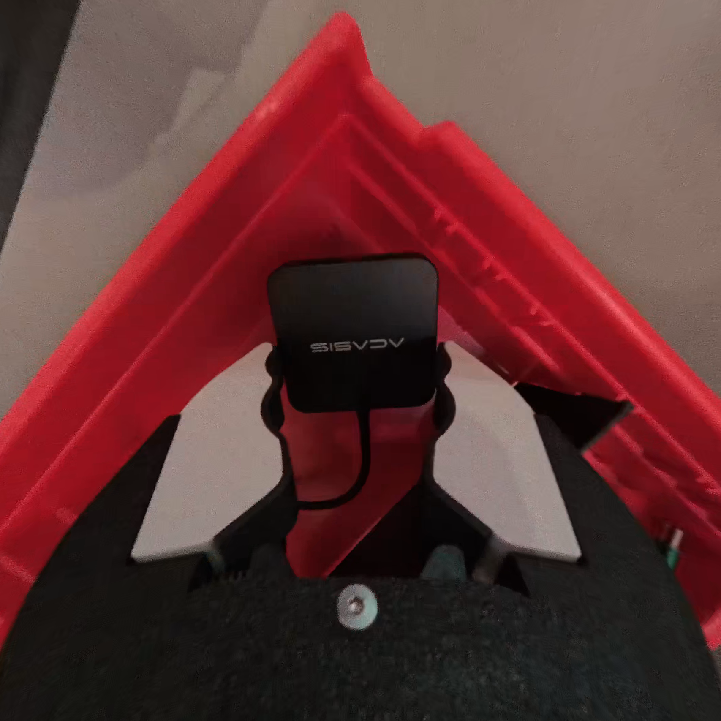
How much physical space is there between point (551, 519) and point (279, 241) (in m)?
0.128

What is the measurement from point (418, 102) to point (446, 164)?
4.64 inches

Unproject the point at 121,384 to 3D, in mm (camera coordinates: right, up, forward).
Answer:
(-83, -9, 119)

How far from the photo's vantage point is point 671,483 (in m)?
0.151

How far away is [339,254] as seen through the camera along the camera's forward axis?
0.188 meters

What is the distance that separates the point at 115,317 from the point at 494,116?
199 millimetres

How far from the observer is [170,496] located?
68mm

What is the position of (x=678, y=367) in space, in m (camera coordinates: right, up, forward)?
(0.088, -0.002, 0.094)

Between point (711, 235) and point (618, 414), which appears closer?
point (618, 414)

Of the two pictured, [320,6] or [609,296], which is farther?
[320,6]

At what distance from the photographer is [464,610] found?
47mm

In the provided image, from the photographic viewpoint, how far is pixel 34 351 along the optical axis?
0.195m

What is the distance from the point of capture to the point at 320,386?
130mm

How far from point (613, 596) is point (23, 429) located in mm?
143

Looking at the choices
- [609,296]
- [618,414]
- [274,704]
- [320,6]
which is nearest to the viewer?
[274,704]

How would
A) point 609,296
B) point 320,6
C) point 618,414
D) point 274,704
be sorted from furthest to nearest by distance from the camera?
point 320,6, point 618,414, point 609,296, point 274,704

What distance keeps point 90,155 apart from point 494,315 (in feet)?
0.721

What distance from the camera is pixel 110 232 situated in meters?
0.187

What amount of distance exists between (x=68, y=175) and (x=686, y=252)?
0.337 meters

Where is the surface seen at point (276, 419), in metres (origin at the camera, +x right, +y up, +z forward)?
(-0.026, -0.018, 0.103)

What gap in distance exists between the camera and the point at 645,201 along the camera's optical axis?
0.187m

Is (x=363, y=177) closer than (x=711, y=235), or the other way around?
(x=363, y=177)

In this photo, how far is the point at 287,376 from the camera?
129mm
